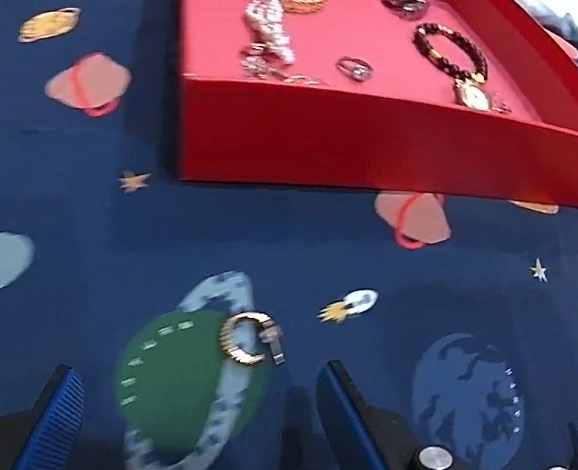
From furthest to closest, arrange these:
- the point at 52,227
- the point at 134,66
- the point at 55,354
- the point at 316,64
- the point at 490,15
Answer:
the point at 490,15 > the point at 316,64 > the point at 134,66 > the point at 52,227 > the point at 55,354

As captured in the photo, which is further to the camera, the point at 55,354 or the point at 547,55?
the point at 547,55

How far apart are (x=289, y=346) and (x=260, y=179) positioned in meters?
0.068

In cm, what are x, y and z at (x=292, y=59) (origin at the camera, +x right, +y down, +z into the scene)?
(0.5, -9.5, 23.7)

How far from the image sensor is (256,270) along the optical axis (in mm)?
159

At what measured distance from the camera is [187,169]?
168mm

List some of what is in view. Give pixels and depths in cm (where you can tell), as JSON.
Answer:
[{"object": "small ring", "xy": [354, 69]}, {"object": "dark bead bracelet", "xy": [449, 47]}, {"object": "red tray", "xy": [382, 154], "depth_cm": 17.6}]

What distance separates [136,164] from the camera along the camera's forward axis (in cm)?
17.6

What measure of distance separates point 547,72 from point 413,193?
16.9 cm

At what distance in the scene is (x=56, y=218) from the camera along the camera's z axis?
0.153m

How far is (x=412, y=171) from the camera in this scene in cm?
18.6

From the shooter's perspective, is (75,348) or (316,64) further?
(316,64)

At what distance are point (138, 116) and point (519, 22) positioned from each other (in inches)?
11.03

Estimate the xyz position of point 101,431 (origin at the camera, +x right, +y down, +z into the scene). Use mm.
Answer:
(-53, 57, 115)

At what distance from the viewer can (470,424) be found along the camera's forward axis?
0.473ft

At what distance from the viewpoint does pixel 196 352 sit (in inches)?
5.40

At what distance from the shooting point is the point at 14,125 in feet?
0.580

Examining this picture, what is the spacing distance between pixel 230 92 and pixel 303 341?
3.31 inches
